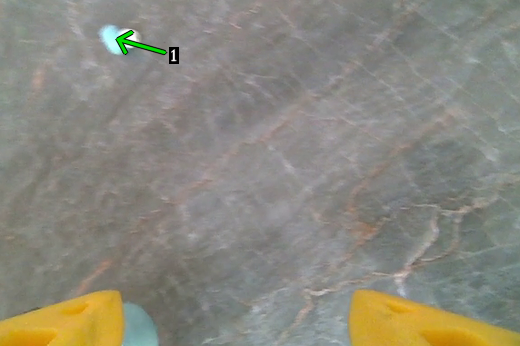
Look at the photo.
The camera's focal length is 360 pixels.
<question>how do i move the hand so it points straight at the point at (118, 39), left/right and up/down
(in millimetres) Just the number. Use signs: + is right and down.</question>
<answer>[-79, -49]</answer>
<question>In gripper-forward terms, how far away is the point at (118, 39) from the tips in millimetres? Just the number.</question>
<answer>185</answer>
